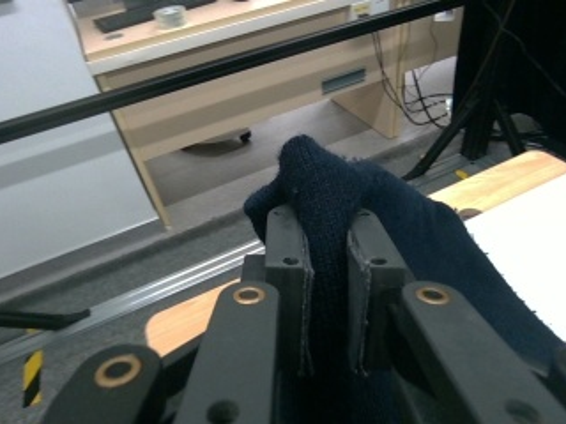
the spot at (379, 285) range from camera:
0.08 meters.
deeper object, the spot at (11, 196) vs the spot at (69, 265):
The spot at (69, 265).
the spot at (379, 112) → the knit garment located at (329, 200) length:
1.96 meters.
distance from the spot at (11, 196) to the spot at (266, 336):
1.51 meters.
